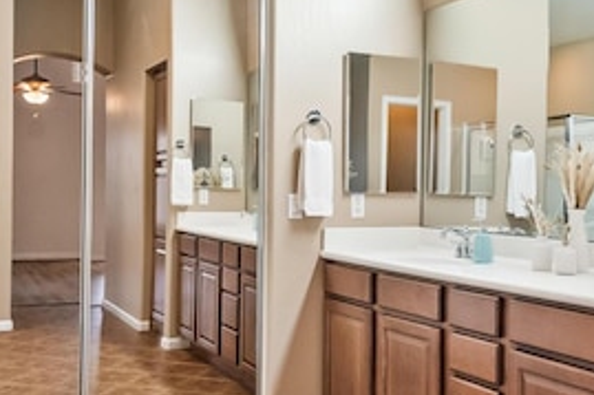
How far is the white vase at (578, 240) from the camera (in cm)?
275.0
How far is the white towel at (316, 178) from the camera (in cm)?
339.3
